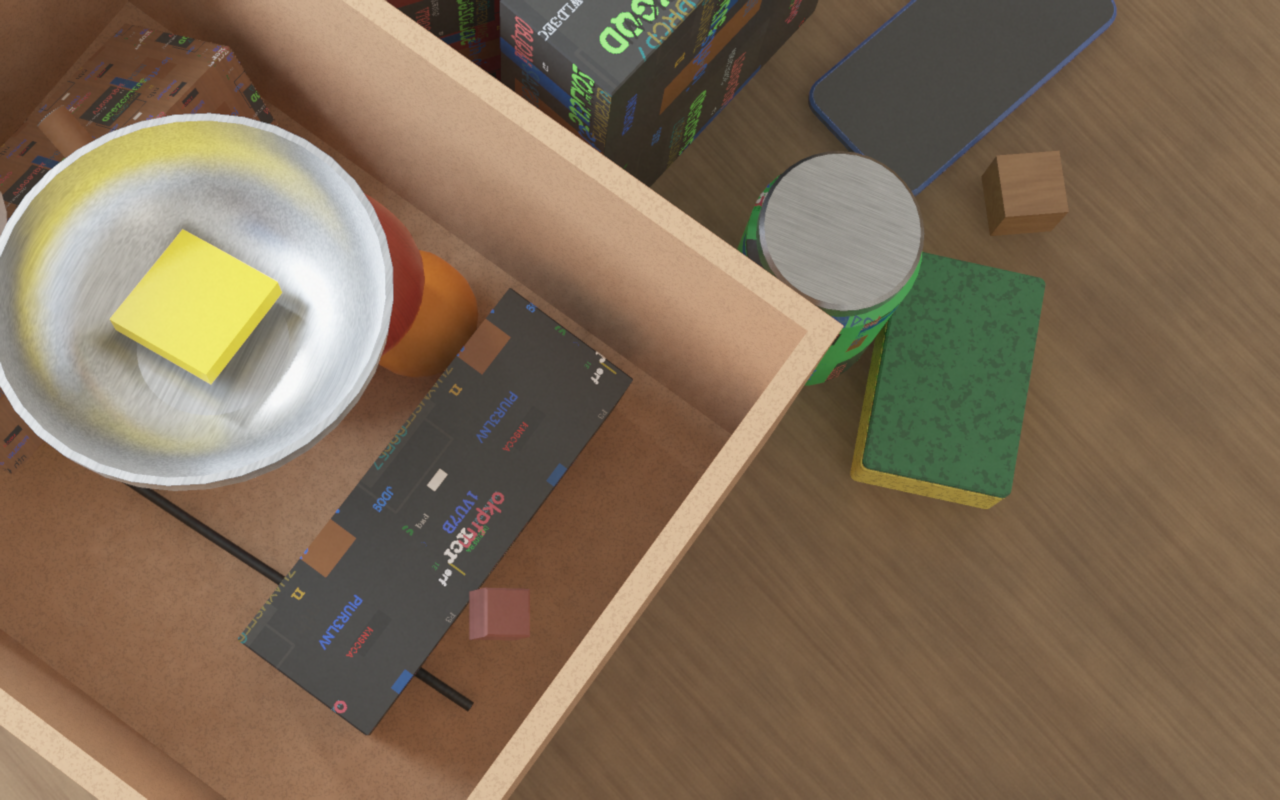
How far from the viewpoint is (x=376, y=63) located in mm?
788

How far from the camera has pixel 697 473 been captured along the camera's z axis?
3.069ft

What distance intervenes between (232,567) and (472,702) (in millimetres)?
131

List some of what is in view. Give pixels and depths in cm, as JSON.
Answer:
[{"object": "jar", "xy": [839, 245], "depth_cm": 82.2}]

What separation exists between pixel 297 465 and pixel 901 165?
1.103 feet

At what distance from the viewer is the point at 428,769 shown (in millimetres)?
897

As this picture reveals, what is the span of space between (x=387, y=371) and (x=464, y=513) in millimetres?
121

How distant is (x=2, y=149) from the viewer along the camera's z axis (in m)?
0.869

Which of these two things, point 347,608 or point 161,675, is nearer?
point 347,608

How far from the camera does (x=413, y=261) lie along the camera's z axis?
0.826 m

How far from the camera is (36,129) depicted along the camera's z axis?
2.856ft

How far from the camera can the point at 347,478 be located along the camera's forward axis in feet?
3.031

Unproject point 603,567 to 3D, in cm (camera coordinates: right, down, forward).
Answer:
(-1.8, 8.0, 92.3)

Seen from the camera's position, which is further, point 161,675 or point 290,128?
point 290,128

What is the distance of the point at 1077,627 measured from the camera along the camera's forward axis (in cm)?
93.4

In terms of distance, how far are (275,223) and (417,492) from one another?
13.4 centimetres

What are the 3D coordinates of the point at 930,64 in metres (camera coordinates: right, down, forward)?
(0.149, -0.172, 0.984)

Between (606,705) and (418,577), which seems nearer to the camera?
(418,577)
